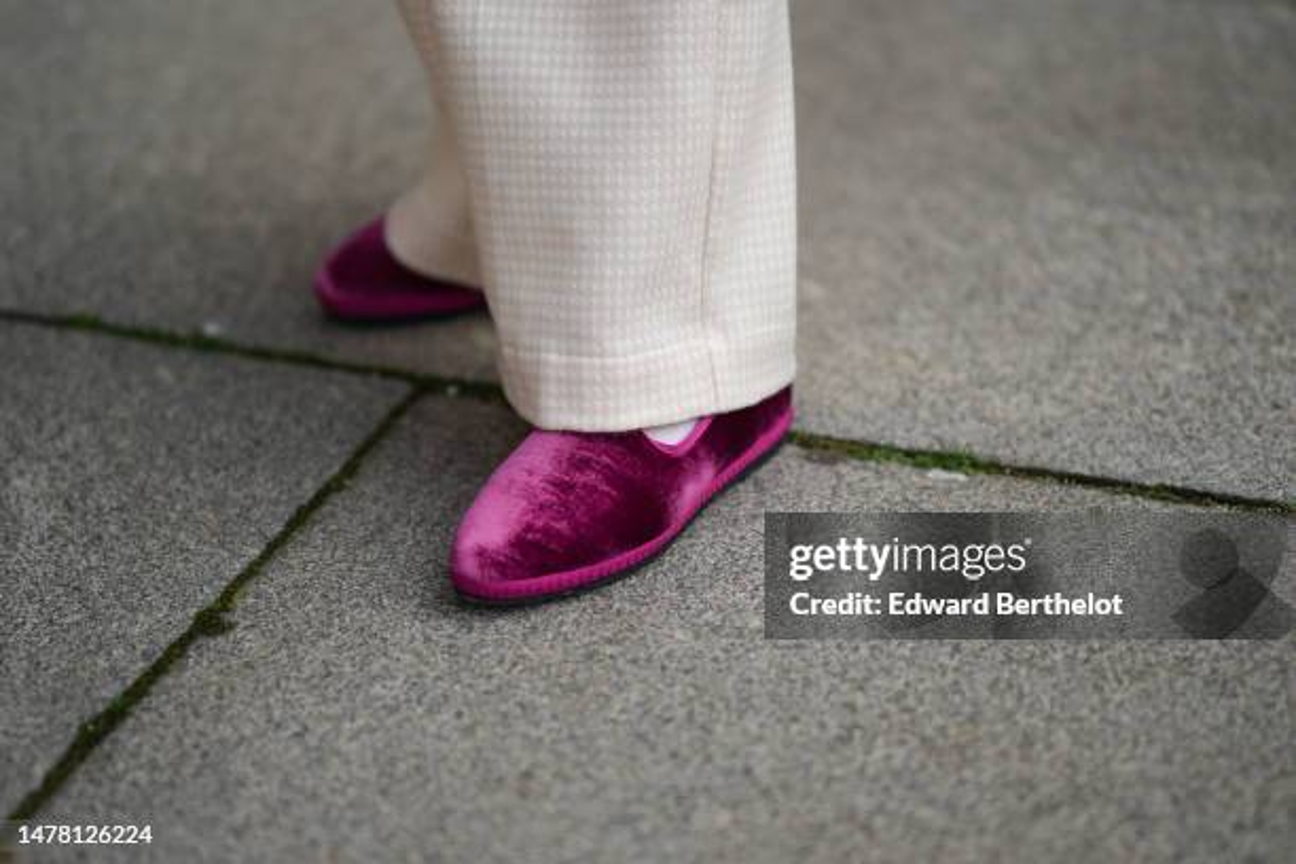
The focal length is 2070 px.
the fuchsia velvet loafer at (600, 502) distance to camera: 1.25 m
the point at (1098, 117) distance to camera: 1.79 m
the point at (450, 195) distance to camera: 1.46 m
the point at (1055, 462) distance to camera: 1.35 m
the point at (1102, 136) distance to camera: 1.75 m
